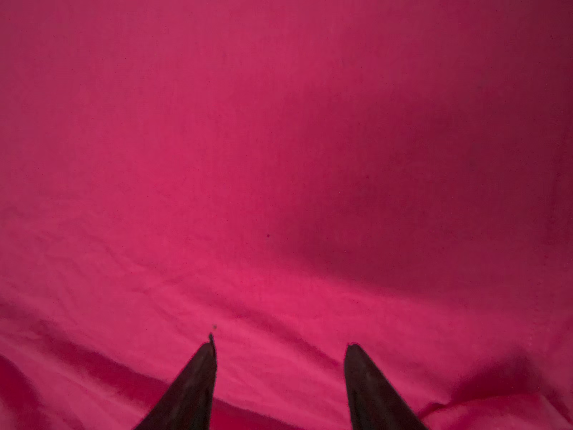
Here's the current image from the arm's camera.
Prompt: I need to know if the point at (538,162) is closer than 30 centimetres to the camera.
Response: Yes

Prompt: How far off is the point at (308,187) from the point at (9,16)?
Response: 24.3 centimetres

Prompt: Need depth of the point at (308,187) from the camera.
Response: 14.1 centimetres

Prompt: What's the 3D distance the point at (324,369) to the point at (554,137)?
Response: 16.5 centimetres

